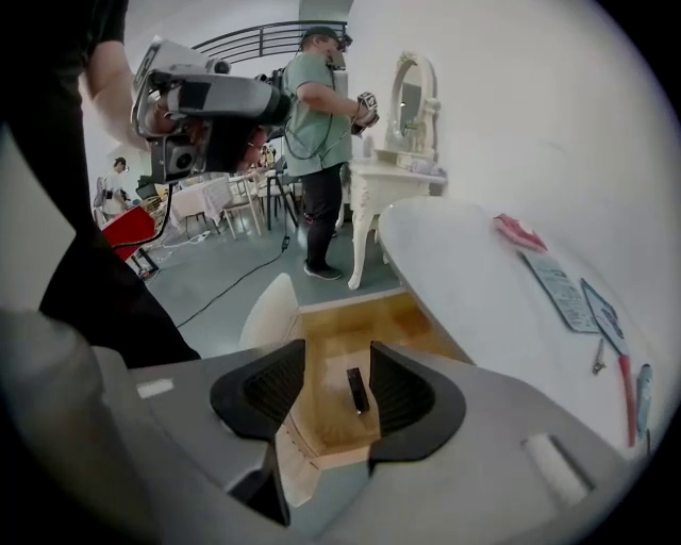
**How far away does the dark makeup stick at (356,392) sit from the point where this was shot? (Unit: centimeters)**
20.9 centimeters.

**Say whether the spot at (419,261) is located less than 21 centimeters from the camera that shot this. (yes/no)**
Yes.

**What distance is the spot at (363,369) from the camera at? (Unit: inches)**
10.5 inches.

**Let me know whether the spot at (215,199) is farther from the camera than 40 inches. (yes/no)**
Yes.

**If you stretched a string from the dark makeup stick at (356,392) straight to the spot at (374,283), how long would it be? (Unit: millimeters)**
967 millimeters.

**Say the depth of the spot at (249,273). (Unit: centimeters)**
133.5 centimeters.

